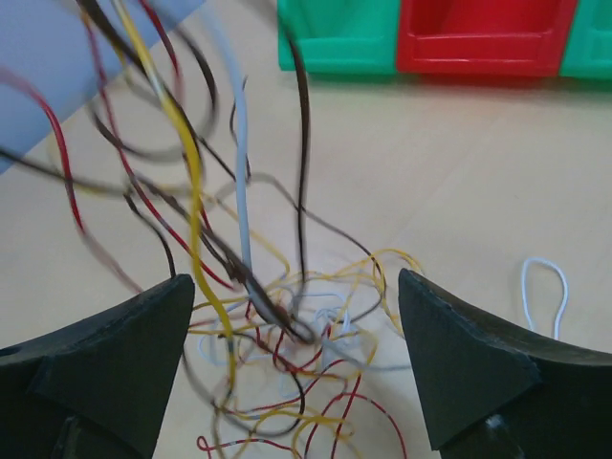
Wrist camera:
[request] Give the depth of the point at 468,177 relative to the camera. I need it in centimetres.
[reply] 27.6
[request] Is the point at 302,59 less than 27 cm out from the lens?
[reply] no
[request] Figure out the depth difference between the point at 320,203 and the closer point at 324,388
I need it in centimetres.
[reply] 7.7
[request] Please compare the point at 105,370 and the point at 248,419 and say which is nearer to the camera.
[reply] point at 105,370
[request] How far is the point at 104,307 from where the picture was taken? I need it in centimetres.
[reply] 32.5
